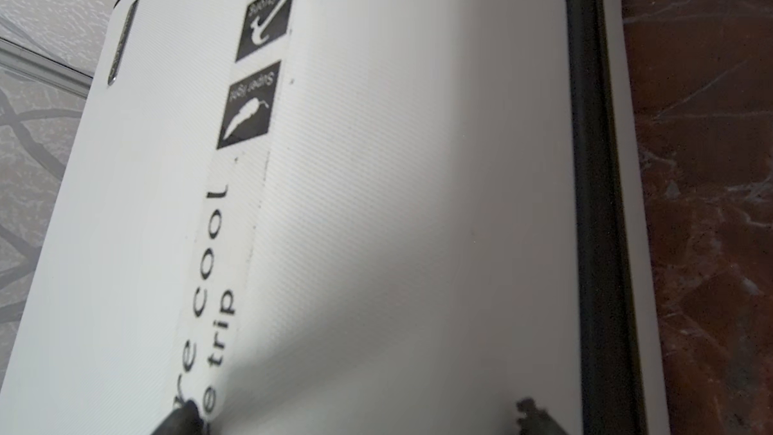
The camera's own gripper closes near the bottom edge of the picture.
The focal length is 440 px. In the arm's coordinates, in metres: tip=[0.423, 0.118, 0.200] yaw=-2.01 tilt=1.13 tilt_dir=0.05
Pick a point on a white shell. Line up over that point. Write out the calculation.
White shell: at (386, 192)
Spot straight below the gripper: (346, 429)
Gap right in the image ~ 0.022 m
Gap up in the image ~ 0.042 m
Image right, in the arm's axes = (cos(yaw), sin(yaw)) = (cos(-2.01), sin(-2.01)) = (-0.425, -0.905)
Image up, in the arm's axes = (-sin(yaw), cos(yaw)) = (0.905, -0.425)
Move = gap right * image right + gap up * image up = 0.022 * (-0.425, -0.905) + 0.042 * (0.905, -0.425) = (0.029, -0.038) m
Goal = tip + move = (0.423, 0.118) + (0.029, -0.038) = (0.452, 0.080) m
Distance to move = sqrt(0.029**2 + (-0.038)**2) = 0.048 m
Already lined up (within 0.02 m)? 0.048 >= 0.02, so no
